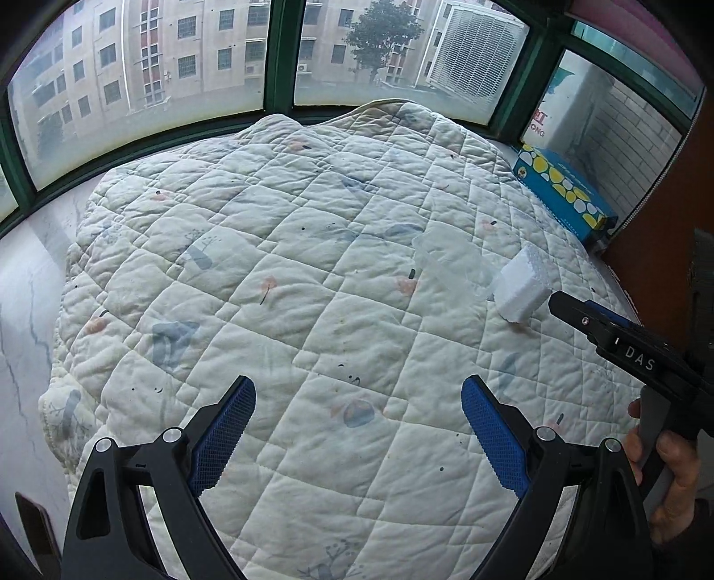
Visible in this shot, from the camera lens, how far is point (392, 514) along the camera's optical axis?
150mm

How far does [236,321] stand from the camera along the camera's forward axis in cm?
20.8

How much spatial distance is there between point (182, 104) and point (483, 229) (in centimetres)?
55.8

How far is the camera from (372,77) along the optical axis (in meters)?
0.430

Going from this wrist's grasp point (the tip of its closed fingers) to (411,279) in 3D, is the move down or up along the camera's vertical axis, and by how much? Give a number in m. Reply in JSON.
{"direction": "up", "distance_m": 0.059}

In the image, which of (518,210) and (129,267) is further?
(518,210)

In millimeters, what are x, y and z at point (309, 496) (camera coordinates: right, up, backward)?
(-31, -130, -150)

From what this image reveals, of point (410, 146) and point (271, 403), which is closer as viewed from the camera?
point (271, 403)

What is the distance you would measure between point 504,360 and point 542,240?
24.9 centimetres

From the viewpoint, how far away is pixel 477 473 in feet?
0.563

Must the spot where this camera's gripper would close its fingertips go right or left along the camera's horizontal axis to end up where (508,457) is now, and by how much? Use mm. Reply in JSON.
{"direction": "right", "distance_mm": 47}

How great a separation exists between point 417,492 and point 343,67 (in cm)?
64.7

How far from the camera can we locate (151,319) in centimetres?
19.1

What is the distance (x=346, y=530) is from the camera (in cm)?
13.9

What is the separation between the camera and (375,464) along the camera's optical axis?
0.556 feet

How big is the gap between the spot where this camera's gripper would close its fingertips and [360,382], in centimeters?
7.5

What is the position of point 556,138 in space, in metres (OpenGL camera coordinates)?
(0.714, 0.589, -0.648)

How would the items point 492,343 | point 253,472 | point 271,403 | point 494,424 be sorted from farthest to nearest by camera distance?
point 492,343, point 271,403, point 253,472, point 494,424

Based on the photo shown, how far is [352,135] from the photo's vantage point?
16.51 inches

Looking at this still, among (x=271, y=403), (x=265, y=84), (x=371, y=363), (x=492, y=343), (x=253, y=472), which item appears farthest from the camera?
(x=265, y=84)

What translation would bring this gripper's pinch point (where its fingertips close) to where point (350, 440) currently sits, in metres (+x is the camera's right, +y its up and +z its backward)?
(-0.004, -0.061, -0.046)

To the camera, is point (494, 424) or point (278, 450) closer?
point (494, 424)

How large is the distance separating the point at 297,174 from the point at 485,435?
344 millimetres

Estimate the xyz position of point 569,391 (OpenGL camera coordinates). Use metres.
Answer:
(0.232, -0.096, -0.222)

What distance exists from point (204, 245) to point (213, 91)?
1.178ft

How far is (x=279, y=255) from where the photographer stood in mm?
251

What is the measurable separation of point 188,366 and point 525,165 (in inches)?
25.15
